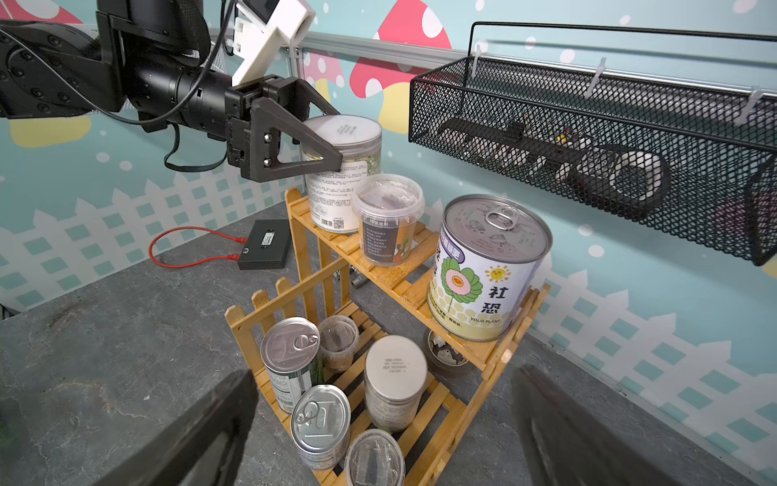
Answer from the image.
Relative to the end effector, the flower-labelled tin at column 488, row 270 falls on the right.
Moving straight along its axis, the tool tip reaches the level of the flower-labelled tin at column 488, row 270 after 0.09 metres.
